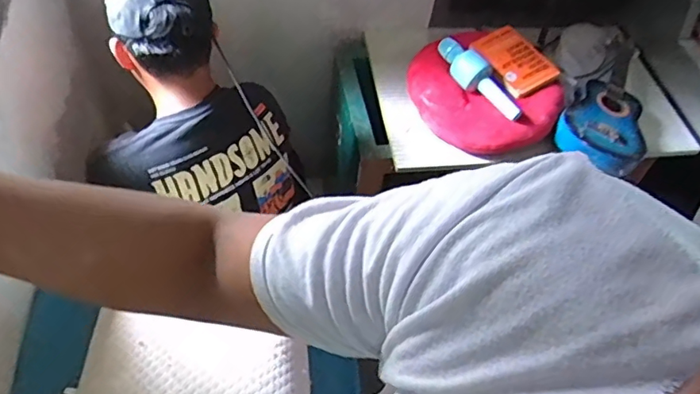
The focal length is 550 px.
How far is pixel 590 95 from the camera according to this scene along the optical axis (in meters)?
1.328

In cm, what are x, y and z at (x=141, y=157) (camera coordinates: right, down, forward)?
(-37.9, -7.1, 100.6)

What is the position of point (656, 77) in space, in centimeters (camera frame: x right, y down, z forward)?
(82.9, -32.3, 149.4)

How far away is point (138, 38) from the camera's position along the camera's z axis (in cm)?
96.4

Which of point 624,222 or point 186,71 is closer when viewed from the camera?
point 624,222

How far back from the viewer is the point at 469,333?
23.6 cm

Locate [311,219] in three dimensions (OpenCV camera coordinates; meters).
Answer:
(-0.025, 0.015, 0.360)

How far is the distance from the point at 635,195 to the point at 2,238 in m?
0.357

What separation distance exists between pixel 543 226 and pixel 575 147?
3.674ft

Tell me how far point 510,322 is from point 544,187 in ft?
0.204

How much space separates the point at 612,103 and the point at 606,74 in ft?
0.361

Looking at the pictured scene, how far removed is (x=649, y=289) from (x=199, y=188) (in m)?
0.943

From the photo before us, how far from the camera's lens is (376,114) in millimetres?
1372

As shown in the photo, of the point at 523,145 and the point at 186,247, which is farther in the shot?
the point at 523,145

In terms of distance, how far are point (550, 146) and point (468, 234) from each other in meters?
1.112

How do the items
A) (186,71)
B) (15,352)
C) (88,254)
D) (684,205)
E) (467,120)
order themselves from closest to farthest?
(88,254) < (15,352) < (186,71) < (467,120) < (684,205)

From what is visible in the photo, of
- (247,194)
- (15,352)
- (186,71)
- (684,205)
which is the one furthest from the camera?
(684,205)

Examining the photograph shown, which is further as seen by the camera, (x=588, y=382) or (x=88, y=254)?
(x=88, y=254)

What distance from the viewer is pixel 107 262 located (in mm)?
369

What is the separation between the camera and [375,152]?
4.299 feet

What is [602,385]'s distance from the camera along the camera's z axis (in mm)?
206

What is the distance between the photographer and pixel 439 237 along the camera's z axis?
0.847 feet

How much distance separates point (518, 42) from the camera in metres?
1.334
